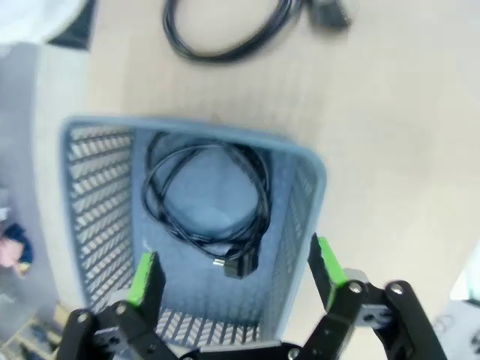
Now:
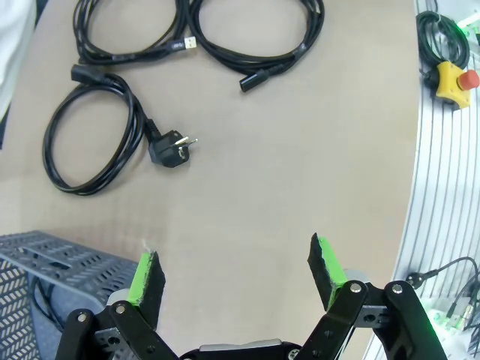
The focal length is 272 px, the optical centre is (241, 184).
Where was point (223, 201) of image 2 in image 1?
[382, 72]
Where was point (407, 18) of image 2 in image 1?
out of view
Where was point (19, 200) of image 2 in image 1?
[124, 84]
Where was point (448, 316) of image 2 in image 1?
out of view
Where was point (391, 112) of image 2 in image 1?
out of view
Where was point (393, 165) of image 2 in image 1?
out of view
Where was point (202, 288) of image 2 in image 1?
[357, 162]
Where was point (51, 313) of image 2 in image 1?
[165, 213]
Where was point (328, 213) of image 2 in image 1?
[464, 96]
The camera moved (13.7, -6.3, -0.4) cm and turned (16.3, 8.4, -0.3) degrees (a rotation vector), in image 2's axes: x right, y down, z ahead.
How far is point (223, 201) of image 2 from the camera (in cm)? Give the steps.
Same point in image 1: (382, 72)
Lens distortion: too large to triangulate
Estimated depth ≈ 30.6 cm
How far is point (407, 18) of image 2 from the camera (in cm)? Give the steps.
Same point in image 1: out of view, so can't triangulate
Estimated depth ≈ 30.0 cm
